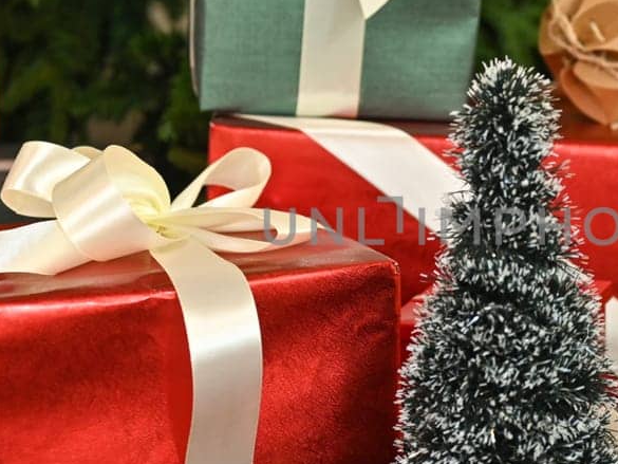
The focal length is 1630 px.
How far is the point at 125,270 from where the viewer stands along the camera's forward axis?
100cm

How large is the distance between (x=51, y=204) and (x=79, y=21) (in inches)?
27.2

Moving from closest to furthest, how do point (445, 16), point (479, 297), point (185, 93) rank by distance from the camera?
point (479, 297) → point (445, 16) → point (185, 93)

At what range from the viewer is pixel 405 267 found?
4.06 feet

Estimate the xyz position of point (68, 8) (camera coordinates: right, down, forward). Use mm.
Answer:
(-243, -227, 1702)

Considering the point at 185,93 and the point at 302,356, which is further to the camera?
the point at 185,93

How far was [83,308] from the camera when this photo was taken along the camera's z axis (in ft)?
3.09

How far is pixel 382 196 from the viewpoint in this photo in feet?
3.99

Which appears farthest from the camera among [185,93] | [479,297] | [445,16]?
[185,93]

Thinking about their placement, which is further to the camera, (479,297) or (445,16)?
(445,16)

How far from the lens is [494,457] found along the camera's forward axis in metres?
0.90

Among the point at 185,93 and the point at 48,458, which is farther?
the point at 185,93

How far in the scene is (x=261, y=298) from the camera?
0.98 metres

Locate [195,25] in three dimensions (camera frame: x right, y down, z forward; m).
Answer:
(-0.08, -0.16, 1.25)

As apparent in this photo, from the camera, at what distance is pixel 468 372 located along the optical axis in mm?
904

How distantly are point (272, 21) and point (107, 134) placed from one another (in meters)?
0.92

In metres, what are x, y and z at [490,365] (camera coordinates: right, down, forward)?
(0.10, 0.07, 0.90)

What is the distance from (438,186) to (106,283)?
328mm

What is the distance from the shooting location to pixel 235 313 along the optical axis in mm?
961

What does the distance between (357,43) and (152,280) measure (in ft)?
1.10

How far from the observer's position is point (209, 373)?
3.15 feet

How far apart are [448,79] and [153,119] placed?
0.58 meters

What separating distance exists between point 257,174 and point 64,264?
0.50 feet
